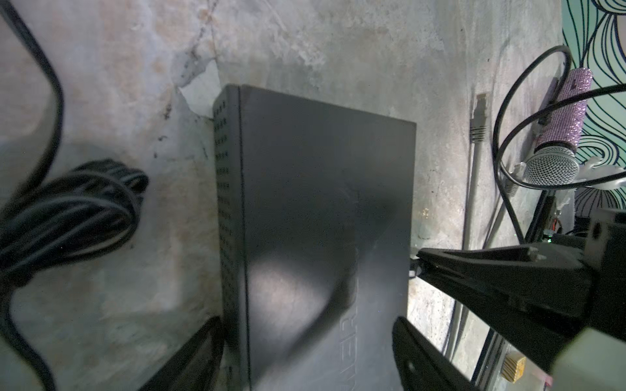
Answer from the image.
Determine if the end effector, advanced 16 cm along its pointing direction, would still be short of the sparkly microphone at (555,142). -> Yes.
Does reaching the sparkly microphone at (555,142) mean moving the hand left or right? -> Right.
